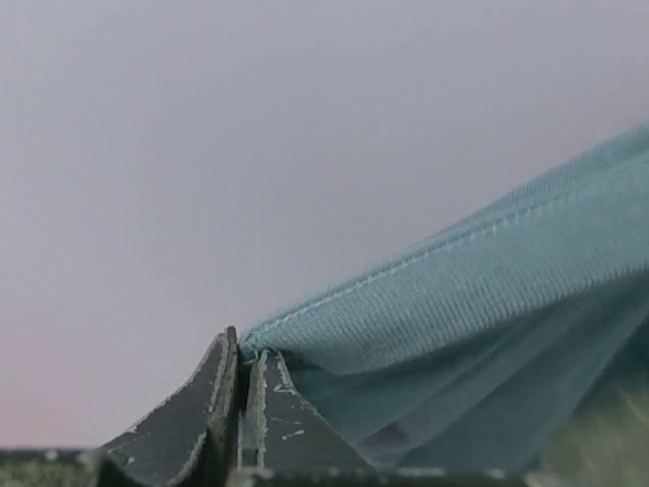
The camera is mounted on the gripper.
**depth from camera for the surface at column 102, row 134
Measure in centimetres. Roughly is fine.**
approximately 44 cm

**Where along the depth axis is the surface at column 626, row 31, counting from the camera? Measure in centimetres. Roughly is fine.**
approximately 70 cm

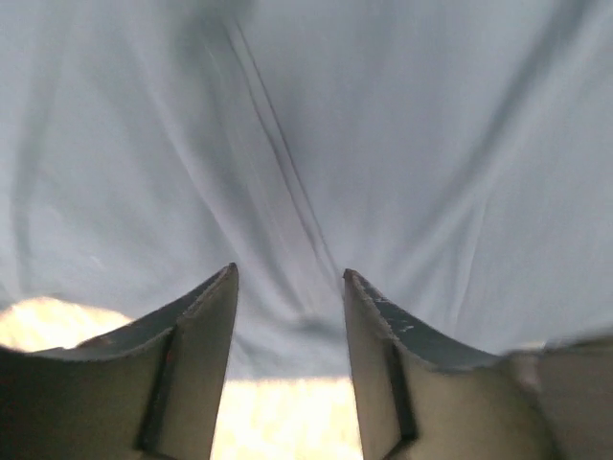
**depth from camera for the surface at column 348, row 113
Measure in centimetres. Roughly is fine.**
approximately 20 cm

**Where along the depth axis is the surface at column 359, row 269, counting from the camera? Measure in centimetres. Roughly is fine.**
approximately 23 cm

